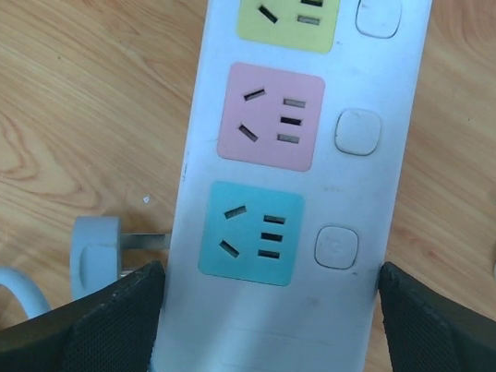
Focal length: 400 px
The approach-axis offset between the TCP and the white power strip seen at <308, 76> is 1.6 inches.
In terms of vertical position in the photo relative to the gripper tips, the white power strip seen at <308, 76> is further up.
